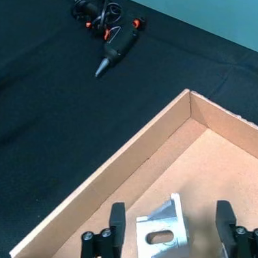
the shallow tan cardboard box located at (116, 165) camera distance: 0.23 metres
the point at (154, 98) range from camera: 0.31 metres
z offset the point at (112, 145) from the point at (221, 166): 0.04 metres
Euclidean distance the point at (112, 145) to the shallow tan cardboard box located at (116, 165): 0.06 metres
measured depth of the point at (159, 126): 0.25 metres
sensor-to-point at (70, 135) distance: 0.30 metres
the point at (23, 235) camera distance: 0.25 metres
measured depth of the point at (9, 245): 0.25 metres
